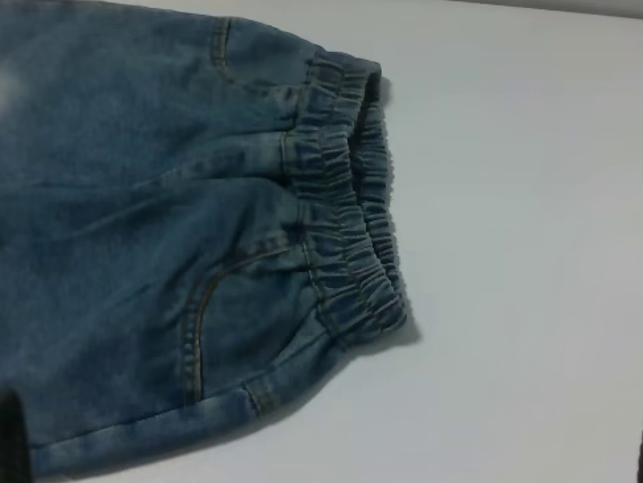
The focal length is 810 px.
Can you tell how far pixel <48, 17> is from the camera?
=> 23.6 inches.
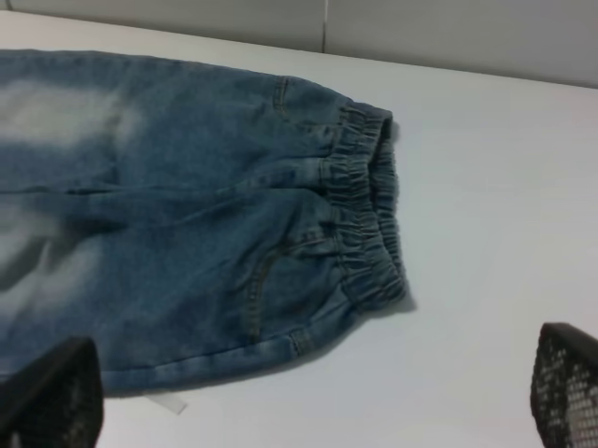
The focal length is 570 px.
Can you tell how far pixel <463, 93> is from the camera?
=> 25.0 inches.
